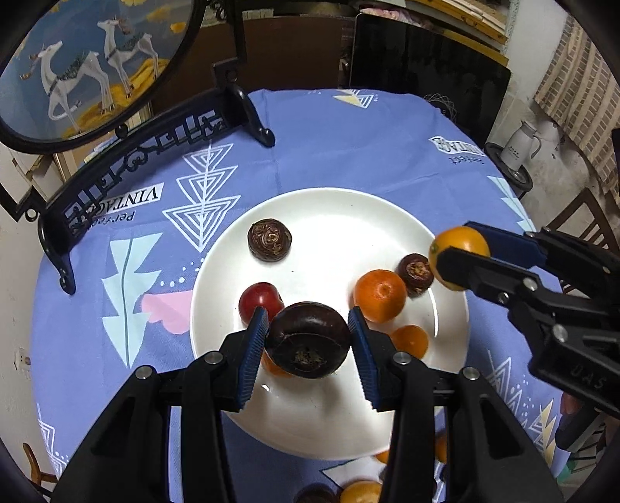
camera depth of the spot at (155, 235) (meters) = 0.25
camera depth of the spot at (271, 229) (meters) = 0.22
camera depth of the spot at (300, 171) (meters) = 0.31
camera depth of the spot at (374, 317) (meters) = 0.19
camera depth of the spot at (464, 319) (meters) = 0.19
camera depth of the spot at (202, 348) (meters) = 0.17
